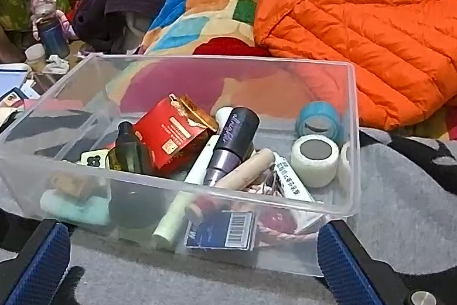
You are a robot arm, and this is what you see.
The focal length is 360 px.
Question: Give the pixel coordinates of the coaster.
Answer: No coaster in this image

Question: Point to an orange jacket, then give the depth in mm.
Answer: (386, 41), 471 mm

Question: What's the purple tube's width in mm? Number only.
Answer: 28

Question: how far away is the red box from the camera in this shot
Give it in mm. Number only.
Answer: 308

